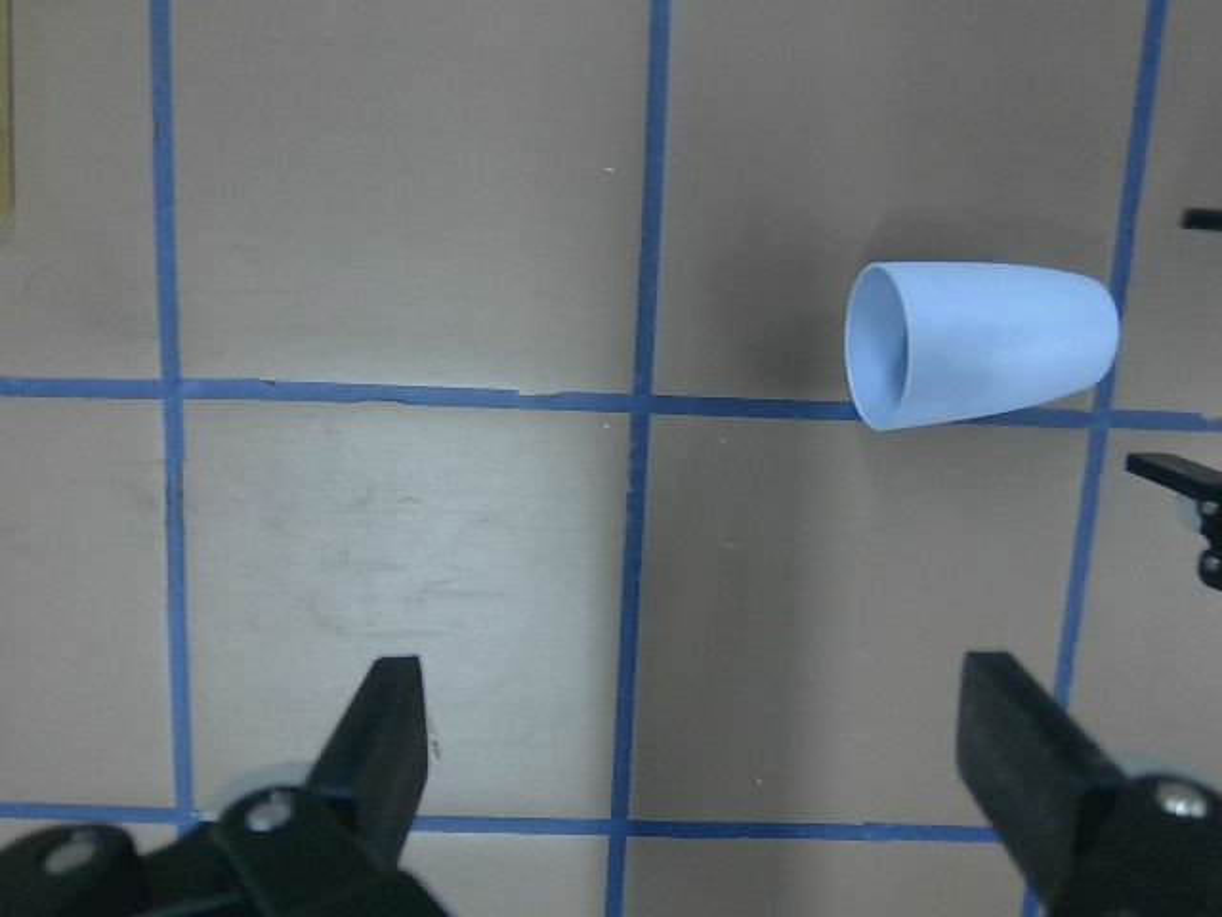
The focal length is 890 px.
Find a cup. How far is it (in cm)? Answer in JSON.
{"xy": [948, 339], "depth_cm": 38.5}
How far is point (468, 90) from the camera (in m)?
0.432
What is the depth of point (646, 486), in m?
0.466
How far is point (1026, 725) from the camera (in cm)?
11.9
